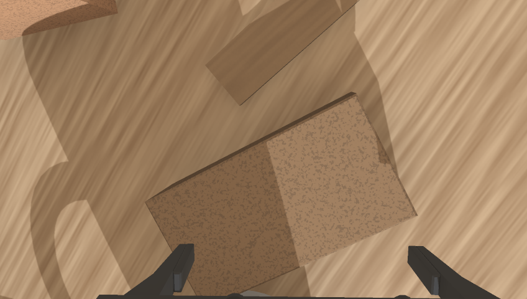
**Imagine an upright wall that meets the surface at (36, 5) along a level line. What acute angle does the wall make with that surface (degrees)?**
0

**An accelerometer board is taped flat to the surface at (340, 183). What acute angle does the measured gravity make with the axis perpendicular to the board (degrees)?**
0

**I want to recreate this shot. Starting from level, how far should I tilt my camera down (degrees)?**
78

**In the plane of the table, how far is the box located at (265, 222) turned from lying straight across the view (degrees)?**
28

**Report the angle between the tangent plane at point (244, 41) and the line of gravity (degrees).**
90

